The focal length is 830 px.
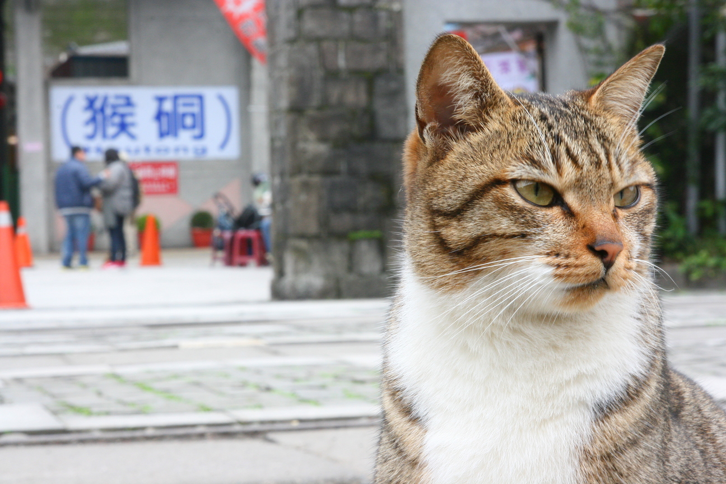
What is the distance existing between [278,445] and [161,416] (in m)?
0.75

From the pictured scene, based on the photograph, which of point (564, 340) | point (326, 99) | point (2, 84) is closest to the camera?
point (564, 340)

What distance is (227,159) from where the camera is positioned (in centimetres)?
2295

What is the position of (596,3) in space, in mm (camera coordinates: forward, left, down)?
(11180, -3128, -3203)

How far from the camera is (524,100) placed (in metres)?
2.41

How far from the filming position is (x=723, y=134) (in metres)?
10.9

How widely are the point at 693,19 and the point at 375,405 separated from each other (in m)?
8.83

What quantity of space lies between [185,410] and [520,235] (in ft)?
9.17

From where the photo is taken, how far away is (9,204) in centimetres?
2178

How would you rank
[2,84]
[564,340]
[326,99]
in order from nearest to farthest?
[564,340] → [326,99] → [2,84]

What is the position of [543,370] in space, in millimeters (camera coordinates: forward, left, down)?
(2107, -457, 323)

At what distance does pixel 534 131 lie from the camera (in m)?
2.27

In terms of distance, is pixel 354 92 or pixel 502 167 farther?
pixel 354 92

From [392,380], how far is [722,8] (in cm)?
1000

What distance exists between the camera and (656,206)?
2412mm

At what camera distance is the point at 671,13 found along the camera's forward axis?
11.0 m

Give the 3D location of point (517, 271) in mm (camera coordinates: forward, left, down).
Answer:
(2105, -390, 76)

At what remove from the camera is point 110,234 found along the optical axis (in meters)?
15.4

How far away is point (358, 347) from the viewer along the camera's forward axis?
6.45m

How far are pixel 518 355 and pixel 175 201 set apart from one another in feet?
69.8

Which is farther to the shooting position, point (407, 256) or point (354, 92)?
point (354, 92)

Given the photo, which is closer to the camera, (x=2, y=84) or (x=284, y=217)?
(x=284, y=217)

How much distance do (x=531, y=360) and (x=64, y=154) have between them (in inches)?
837
